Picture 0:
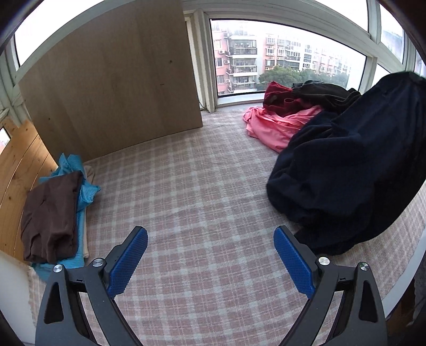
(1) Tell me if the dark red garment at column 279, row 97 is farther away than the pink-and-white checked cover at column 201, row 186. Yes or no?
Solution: yes
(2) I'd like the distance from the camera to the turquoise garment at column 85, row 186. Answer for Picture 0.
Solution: ~0.299m
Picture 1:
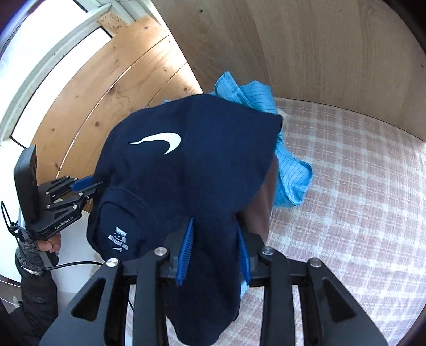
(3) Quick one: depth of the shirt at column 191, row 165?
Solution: ~0.144m
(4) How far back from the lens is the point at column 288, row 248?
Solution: ~0.220m
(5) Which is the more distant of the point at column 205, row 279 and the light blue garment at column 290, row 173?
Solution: the light blue garment at column 290, row 173
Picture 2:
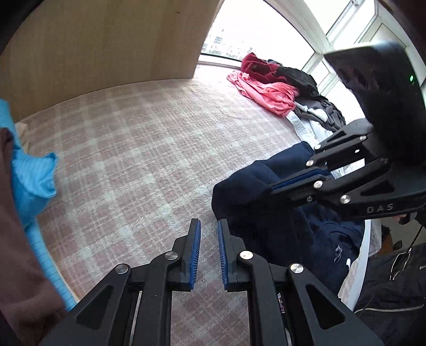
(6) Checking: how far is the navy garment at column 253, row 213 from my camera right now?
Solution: ~0.146m
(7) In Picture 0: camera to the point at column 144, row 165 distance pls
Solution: ~0.381m
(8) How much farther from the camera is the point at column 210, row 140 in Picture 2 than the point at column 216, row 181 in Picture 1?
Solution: 0.092m
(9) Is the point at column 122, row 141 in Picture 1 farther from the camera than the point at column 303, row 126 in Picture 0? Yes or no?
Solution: no
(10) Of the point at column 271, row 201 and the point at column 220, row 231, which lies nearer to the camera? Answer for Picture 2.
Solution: the point at column 220, row 231
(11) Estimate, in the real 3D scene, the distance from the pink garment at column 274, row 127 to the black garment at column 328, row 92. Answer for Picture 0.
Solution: ~0.204m
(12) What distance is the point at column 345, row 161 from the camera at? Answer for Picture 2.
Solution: ~0.114m
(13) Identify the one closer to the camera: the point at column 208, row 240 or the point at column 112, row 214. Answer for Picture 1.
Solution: the point at column 208, row 240
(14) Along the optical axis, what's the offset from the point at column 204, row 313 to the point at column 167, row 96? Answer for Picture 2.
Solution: ~0.132m
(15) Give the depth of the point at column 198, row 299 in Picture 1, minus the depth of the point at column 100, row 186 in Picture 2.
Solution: -0.029m
